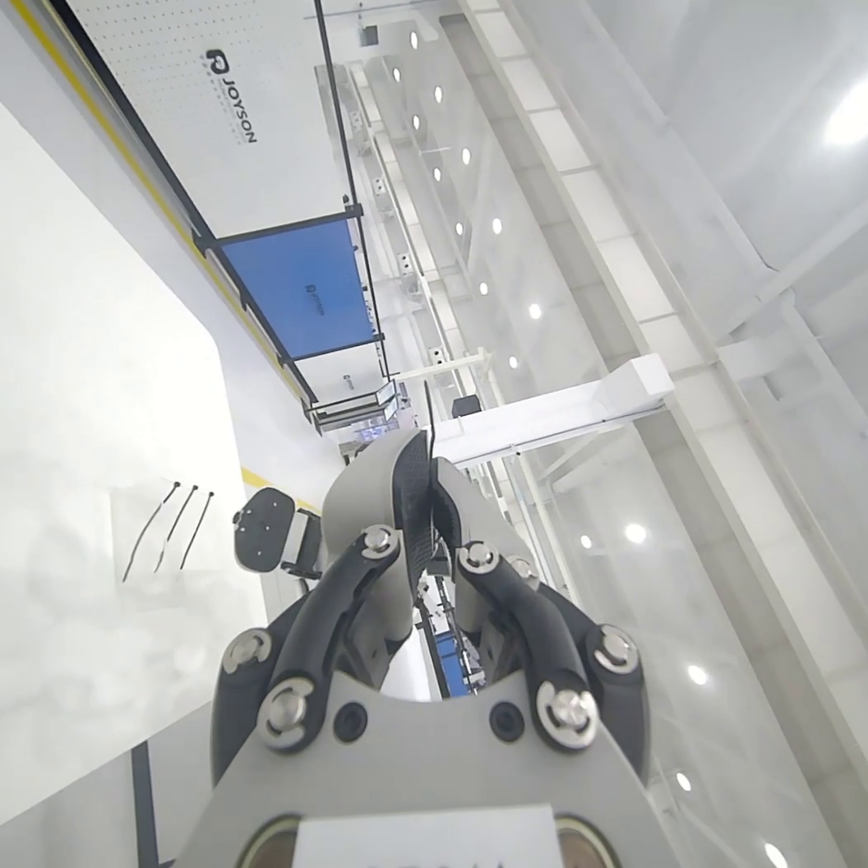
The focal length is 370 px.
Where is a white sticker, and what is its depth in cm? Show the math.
Position in the image: (487, 836)
Edges: (297, 836), (556, 836)
Size in pixels = 556 - 297 = 259 px
Physical size ≈ 3.2 cm
Depth = focal length · physical size / size in pixels = 370 · 3.2 / 259 = 4.6 cm
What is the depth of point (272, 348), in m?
3.477
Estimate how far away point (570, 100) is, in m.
3.323
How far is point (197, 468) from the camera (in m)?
0.523
